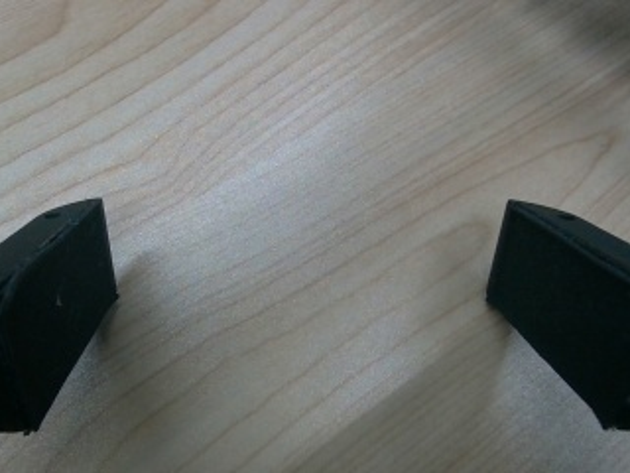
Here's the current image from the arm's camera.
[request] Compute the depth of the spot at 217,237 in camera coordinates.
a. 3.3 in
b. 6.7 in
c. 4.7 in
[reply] c
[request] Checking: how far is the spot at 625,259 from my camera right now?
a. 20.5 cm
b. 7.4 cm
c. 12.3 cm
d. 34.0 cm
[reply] b
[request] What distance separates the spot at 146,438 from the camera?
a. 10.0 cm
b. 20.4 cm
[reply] a
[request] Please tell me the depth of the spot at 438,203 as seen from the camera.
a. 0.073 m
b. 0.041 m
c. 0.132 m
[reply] c
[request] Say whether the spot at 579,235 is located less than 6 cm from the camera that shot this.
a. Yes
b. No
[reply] b
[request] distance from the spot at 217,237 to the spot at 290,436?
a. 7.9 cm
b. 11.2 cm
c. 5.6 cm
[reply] c
